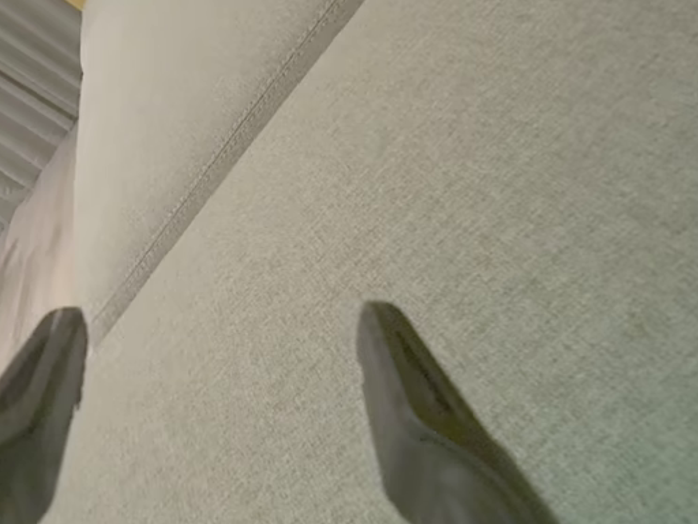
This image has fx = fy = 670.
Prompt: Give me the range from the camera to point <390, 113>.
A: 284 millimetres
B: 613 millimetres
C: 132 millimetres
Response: A

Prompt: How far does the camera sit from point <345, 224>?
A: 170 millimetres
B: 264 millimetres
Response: B

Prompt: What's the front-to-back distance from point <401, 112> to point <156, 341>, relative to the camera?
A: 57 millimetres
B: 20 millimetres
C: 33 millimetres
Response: A

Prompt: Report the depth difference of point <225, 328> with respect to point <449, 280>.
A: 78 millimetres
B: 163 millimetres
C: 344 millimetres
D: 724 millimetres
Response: A

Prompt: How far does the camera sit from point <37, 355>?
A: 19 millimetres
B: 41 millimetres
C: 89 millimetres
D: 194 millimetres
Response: C

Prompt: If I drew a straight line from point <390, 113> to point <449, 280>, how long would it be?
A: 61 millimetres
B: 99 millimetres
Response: B

